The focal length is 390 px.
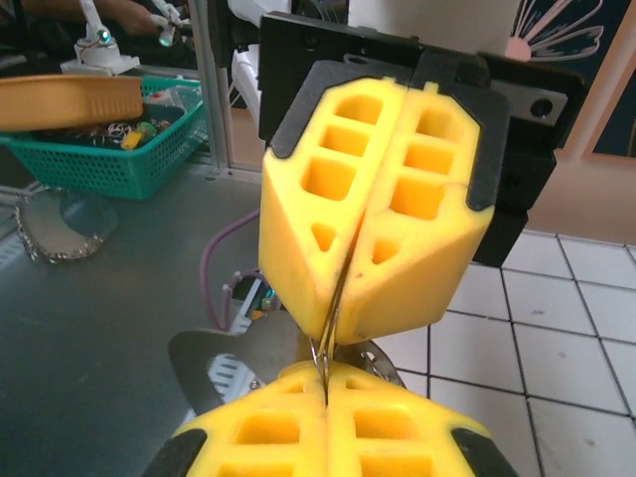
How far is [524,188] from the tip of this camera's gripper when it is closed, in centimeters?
9.3

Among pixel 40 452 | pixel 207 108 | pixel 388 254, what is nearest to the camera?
pixel 388 254

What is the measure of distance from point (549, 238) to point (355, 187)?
25.22 inches

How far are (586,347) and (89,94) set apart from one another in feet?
2.444

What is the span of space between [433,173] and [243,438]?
0.212 ft

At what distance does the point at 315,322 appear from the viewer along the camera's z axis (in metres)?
0.077

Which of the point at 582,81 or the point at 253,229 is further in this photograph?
the point at 253,229

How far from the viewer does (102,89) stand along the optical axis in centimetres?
59.8

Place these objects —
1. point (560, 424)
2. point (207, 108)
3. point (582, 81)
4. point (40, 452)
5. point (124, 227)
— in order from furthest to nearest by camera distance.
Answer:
point (207, 108), point (124, 227), point (560, 424), point (40, 452), point (582, 81)

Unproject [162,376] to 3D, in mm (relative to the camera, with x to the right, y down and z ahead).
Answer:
(-162, 139, 408)

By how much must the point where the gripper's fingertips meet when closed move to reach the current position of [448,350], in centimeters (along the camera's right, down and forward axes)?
(14.6, 8.8, 35.1)

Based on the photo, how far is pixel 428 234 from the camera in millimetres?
77

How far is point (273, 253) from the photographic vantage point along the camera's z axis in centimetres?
9.1

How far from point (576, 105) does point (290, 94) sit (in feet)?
0.295

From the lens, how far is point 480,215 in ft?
0.266

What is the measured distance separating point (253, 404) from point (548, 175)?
0.114 m

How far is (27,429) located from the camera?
14.15 inches

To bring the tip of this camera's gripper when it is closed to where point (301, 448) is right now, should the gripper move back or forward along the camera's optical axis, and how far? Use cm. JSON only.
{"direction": "back", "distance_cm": 3.4}

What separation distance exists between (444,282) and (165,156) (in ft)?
2.176

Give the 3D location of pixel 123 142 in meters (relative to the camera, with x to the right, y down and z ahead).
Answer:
(-0.296, -0.153, 0.595)

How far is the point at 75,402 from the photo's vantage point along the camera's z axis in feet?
1.248

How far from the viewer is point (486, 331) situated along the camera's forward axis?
0.467 metres

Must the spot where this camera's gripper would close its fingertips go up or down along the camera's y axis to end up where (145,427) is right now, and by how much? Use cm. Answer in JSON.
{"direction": "down", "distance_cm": 13.9}

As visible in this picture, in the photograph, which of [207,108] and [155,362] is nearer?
[155,362]

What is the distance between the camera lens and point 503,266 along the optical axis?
0.558 metres

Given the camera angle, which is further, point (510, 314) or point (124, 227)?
point (124, 227)

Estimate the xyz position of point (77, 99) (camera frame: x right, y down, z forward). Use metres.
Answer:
(-0.347, -0.206, 0.560)
